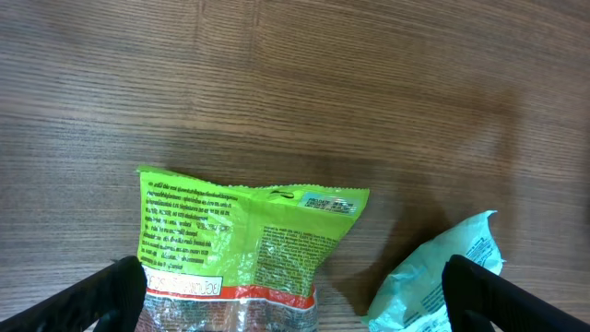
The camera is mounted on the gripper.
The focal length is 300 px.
In image coordinates, must the pale teal plastic packet move up or down to reach the green snack bag @ 238,241?
A) down B) up
B
In the photo, is the green snack bag @ 238,241 right or left of the pale teal plastic packet?
A) left B) right
A
